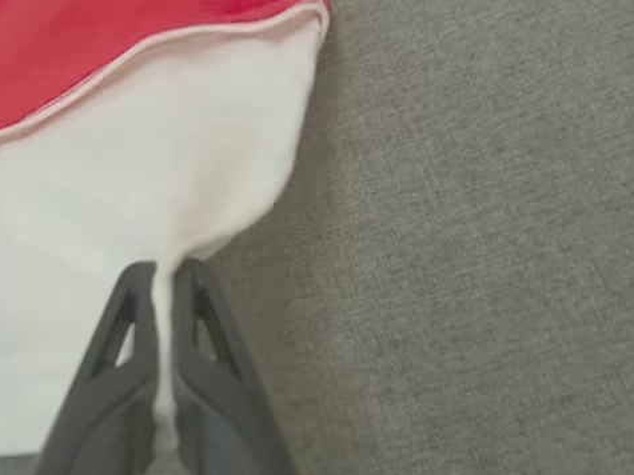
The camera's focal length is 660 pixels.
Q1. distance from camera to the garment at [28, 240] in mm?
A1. 144 millimeters

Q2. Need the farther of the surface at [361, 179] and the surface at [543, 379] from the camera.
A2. the surface at [361, 179]

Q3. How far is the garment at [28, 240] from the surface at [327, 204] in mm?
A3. 74 millimeters

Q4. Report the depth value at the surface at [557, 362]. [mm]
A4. 149 millimeters

